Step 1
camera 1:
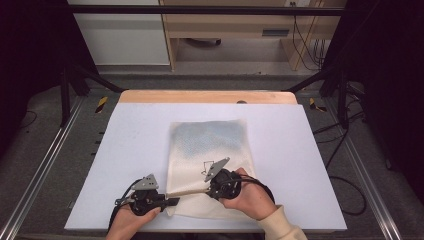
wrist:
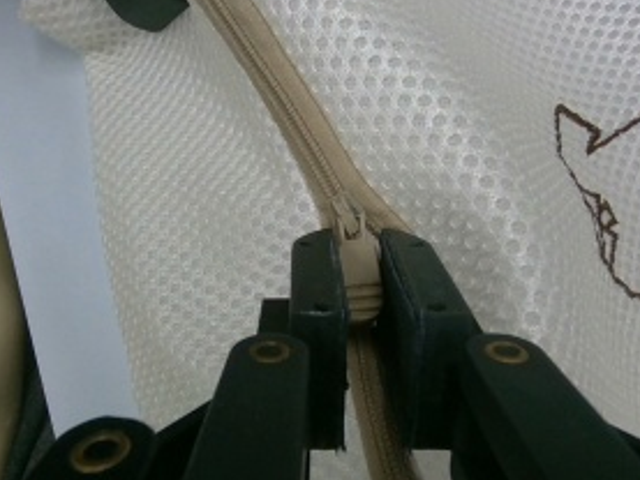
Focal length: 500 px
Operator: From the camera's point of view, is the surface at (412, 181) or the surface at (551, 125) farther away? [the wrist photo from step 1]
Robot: surface at (551, 125)
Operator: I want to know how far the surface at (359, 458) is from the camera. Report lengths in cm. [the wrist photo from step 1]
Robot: 9.6
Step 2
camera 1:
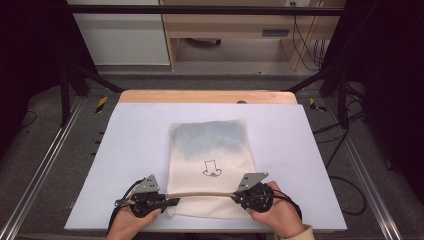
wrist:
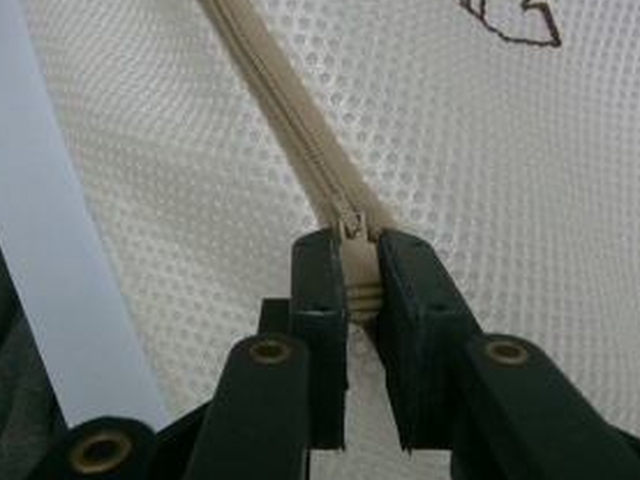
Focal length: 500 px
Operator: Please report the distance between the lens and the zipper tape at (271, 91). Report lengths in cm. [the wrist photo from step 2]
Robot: 10.4
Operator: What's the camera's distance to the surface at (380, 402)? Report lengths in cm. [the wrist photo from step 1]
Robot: 9.1
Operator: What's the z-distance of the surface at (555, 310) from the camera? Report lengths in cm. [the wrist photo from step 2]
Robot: 11.2
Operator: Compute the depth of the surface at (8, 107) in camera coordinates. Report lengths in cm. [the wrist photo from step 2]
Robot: 16.2
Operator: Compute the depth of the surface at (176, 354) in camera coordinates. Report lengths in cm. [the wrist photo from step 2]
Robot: 11.4
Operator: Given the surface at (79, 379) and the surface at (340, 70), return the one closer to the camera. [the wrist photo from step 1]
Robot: surface at (340, 70)
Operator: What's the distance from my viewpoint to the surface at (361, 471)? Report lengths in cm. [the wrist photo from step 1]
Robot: 9.6
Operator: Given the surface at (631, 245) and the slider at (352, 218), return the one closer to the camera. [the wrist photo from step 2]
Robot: slider at (352, 218)
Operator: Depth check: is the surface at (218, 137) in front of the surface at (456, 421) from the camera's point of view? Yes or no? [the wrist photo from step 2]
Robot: No.
